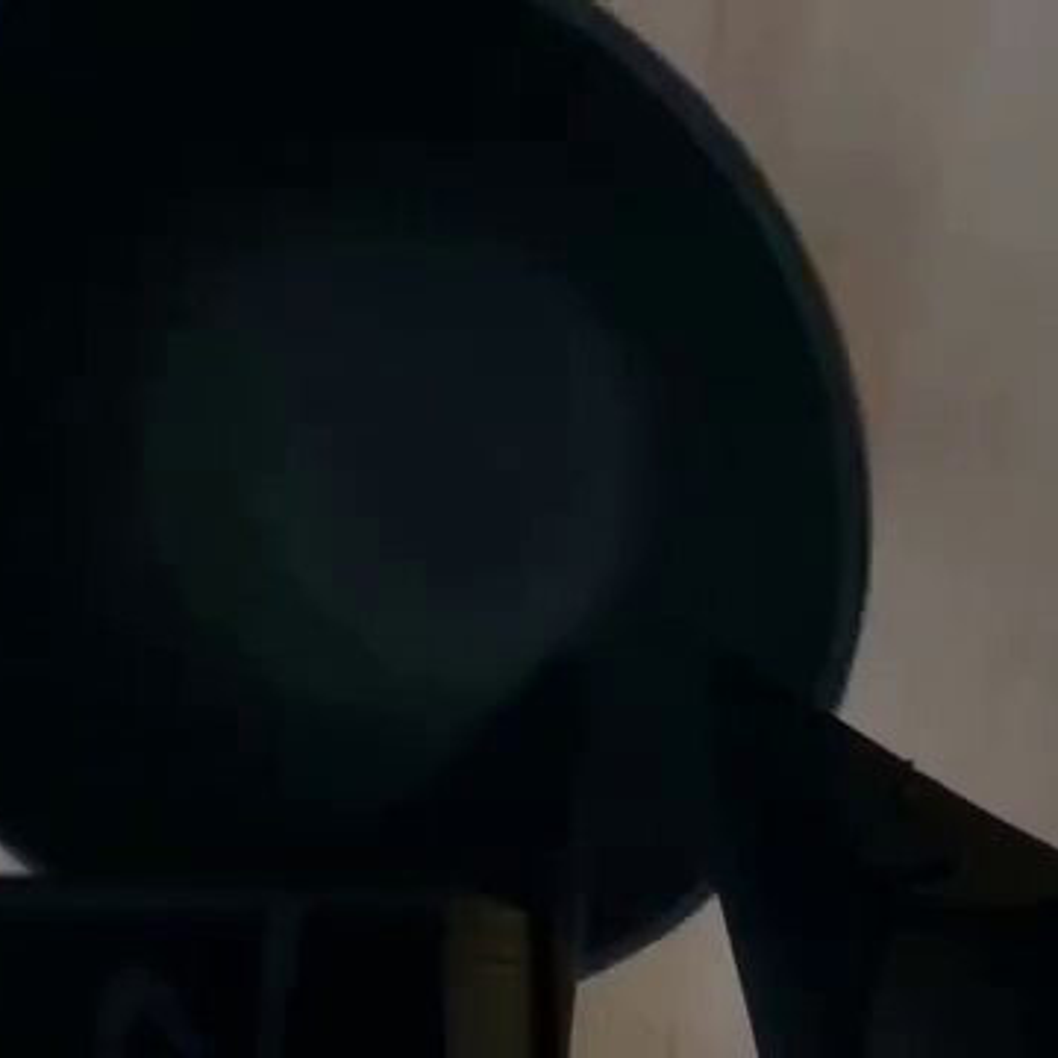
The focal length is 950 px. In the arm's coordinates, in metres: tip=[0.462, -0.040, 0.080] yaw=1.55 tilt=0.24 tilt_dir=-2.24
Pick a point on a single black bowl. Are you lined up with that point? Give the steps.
Single black bowl: pixel (304, 474)
Going straight down, the gripper lands at: (697, 583)
Offset right in the image ≈ -0.077 m
Offset up in the image ≈ 0.015 m
Image right, in the arm's axes = (cos(yaw), sin(yaw)) = (cos(1.55), sin(1.55)) = (0.021, 1.000)
Image up, in the arm's axes = (-sin(yaw), cos(yaw)) = (-1.000, 0.021)
Move = offset right × image right + offset up × image up = -0.077 × (0.021, 1.000) + 0.015 × (-1.000, 0.021) = (-0.017, -0.077) m
Target = tip + move = (0.462, -0.040) + (-0.017, -0.077) = (0.445, -0.117) m
Distance to move = √((-0.017)² + (-0.077)²) = 0.079 m
Lined up (within 0.02 m)? 0.079 ≥ 0.02, so no
